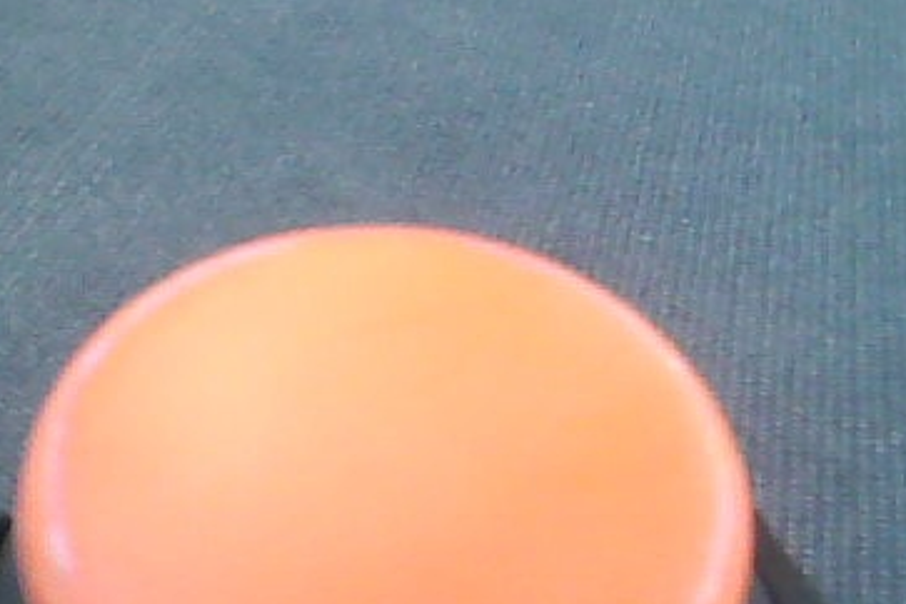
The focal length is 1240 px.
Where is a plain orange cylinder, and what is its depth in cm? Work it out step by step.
Location: (385, 517)
Edge pixels: (21, 559), (750, 559)
Size in pixels = 750 - 21 = 729 px
Physical size ≈ 4.1 cm
Distance from the camera = focal length * physical size / size in pixels = 1240 * 4.1 / 729 = 7.0 cm
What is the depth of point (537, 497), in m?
0.073
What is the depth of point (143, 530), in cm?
7.0
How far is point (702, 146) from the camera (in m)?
0.218
